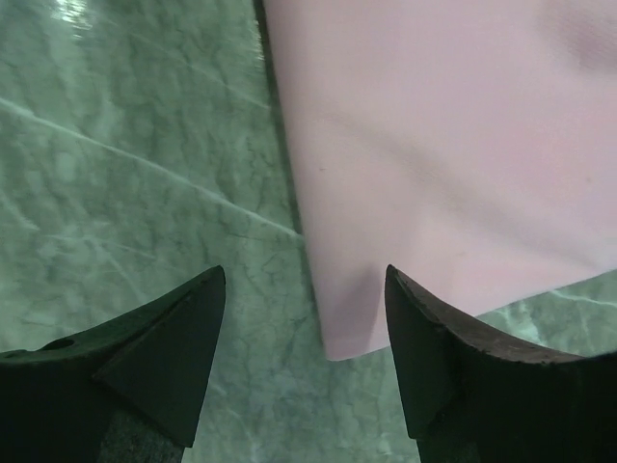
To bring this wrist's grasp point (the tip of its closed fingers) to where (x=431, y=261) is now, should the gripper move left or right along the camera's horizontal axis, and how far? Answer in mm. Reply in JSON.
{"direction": "right", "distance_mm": 61}

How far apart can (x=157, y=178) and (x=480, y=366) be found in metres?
0.13

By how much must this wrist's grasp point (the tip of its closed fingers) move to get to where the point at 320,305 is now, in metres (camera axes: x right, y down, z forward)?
(0.007, 0.017, 0.027)

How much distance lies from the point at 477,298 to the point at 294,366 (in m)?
0.10

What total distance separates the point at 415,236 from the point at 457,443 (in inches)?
4.36

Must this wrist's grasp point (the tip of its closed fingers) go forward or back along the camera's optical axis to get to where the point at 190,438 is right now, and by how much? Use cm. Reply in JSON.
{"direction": "back", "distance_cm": 4.0}

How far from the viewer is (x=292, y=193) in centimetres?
15.8

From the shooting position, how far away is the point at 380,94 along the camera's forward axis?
15.4 centimetres

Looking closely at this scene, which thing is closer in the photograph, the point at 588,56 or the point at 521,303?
the point at 588,56

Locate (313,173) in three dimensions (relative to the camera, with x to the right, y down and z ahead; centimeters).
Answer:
(-0.1, -2.3, 15.7)

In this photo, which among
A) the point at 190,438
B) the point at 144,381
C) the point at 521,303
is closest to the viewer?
the point at 144,381

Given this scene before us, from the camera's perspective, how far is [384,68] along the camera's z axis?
5.90 inches

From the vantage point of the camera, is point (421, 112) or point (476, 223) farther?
point (476, 223)

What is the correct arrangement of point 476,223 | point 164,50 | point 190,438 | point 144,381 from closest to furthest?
1. point 144,381
2. point 190,438
3. point 164,50
4. point 476,223

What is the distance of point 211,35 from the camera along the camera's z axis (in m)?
0.13

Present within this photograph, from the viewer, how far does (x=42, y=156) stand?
132 millimetres

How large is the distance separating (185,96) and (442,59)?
0.334 ft

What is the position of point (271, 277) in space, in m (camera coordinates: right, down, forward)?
(-0.019, 0.021, 0.166)

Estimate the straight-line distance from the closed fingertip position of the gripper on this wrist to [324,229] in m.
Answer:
0.03

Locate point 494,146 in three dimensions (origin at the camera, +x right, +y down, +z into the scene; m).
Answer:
(0.081, -0.038, 0.171)

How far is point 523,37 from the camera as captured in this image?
15.7cm

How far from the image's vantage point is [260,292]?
0.17m

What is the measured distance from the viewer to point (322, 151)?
15.6cm

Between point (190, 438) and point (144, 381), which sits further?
point (190, 438)

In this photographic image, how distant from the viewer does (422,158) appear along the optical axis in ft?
0.55

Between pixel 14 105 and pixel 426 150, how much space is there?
155mm

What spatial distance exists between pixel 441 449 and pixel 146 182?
0.13 m
